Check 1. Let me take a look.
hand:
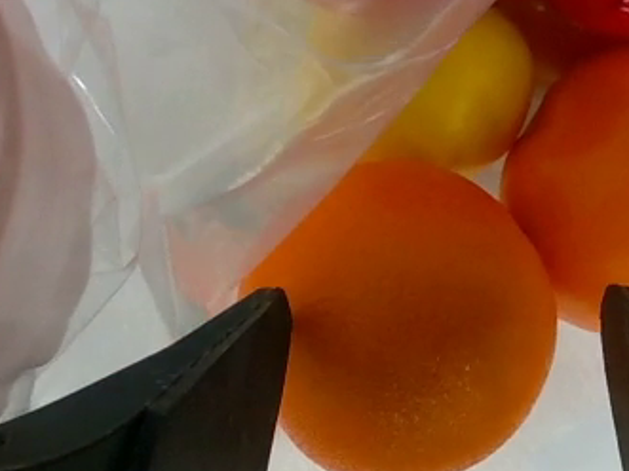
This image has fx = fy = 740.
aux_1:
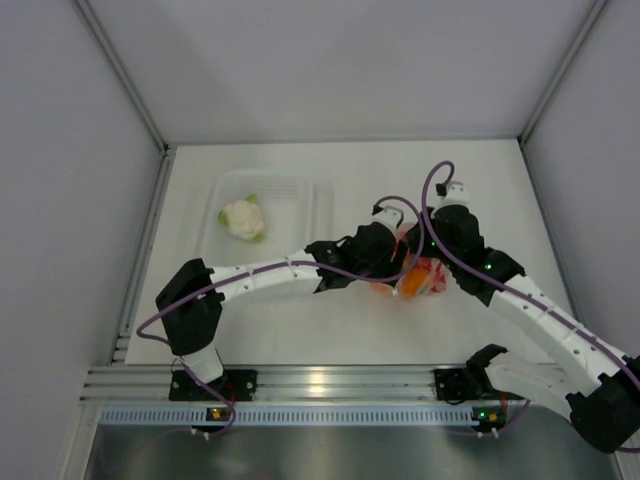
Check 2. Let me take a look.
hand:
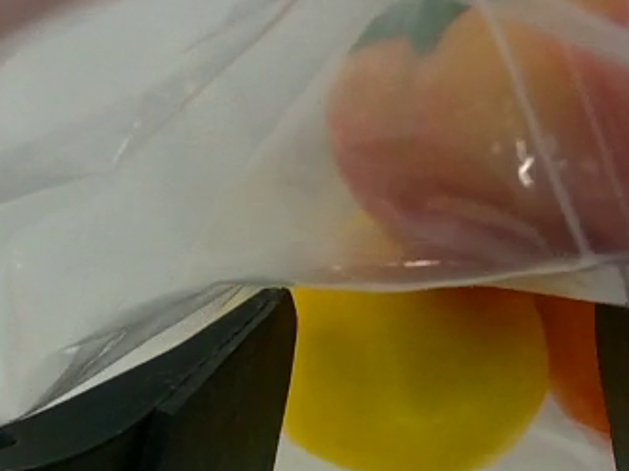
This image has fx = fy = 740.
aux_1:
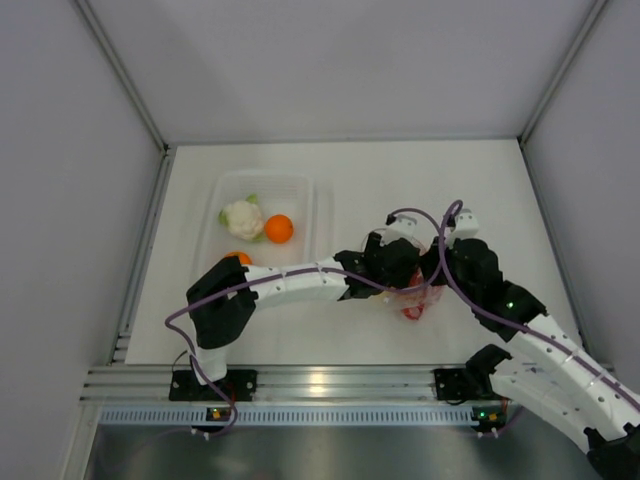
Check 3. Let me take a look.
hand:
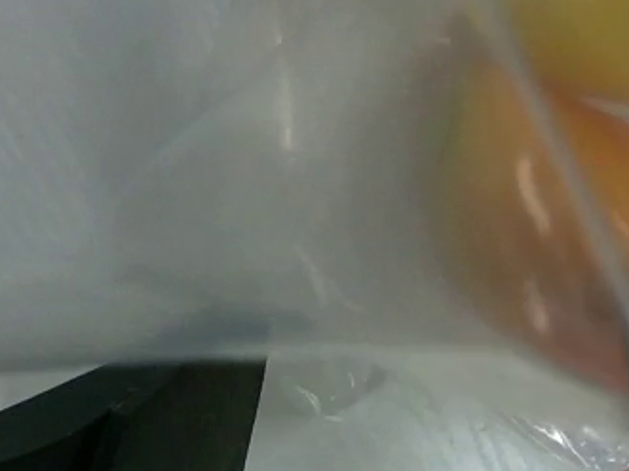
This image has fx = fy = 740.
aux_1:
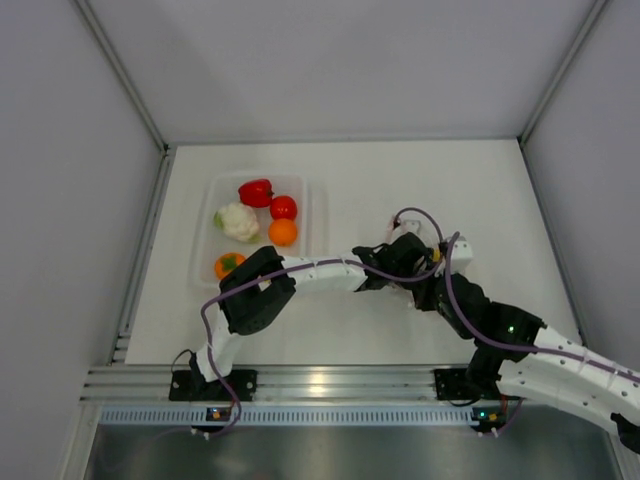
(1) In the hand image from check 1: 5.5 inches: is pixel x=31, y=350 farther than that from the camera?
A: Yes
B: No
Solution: A: Yes
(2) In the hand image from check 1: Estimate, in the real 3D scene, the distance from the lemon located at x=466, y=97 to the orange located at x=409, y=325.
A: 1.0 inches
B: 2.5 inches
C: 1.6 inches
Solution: B: 2.5 inches
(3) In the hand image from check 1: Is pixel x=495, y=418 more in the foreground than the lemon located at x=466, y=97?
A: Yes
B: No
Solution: A: Yes
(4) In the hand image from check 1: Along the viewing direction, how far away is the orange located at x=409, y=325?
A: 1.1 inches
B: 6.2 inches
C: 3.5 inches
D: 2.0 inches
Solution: B: 6.2 inches
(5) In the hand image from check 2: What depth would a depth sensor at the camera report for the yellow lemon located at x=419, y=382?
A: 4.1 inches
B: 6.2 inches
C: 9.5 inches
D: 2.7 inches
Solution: B: 6.2 inches
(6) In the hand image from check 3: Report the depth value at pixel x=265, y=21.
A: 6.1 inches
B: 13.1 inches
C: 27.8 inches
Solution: A: 6.1 inches
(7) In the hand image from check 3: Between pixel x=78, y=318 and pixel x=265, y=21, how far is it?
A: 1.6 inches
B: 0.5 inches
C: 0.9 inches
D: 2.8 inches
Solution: D: 2.8 inches
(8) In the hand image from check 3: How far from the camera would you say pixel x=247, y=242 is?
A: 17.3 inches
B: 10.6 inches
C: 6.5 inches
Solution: C: 6.5 inches
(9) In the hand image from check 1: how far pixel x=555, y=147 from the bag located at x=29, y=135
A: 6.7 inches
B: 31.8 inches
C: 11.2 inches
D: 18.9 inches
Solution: A: 6.7 inches
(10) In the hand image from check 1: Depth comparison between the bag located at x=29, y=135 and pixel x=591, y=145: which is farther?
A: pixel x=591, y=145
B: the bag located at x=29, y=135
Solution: B: the bag located at x=29, y=135
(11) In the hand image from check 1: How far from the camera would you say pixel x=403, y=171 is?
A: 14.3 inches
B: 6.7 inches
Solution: B: 6.7 inches
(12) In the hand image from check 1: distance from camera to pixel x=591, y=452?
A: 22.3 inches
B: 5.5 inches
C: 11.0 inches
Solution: C: 11.0 inches
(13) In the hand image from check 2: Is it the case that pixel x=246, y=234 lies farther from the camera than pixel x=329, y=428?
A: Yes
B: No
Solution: A: Yes
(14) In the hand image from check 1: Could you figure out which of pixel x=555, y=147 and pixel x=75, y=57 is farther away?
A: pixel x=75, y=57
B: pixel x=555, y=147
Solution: A: pixel x=75, y=57
